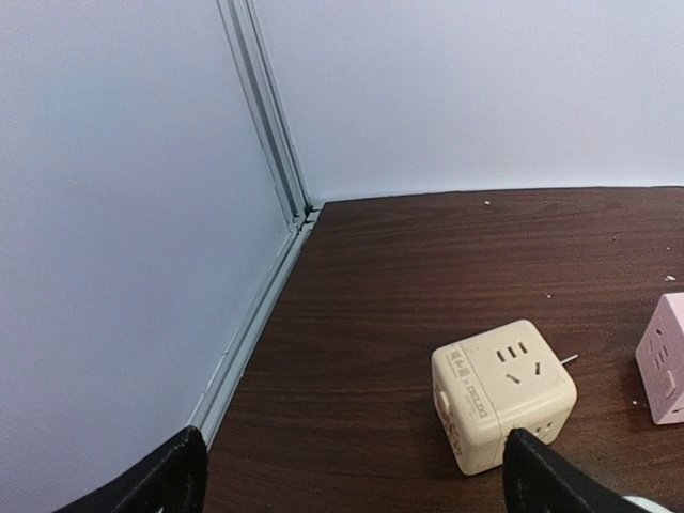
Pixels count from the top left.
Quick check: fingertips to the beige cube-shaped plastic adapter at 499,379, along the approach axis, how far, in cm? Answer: Approx. 5.3 centimeters.
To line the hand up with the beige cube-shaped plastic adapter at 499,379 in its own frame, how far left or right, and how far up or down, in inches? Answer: Right by 2.6 inches, down by 0.9 inches.
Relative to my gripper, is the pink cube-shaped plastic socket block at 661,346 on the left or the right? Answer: Right.
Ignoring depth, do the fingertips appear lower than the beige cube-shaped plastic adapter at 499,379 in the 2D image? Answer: Yes.
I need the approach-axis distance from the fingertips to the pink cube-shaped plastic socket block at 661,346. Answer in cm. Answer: Approx. 6.0 centimeters.
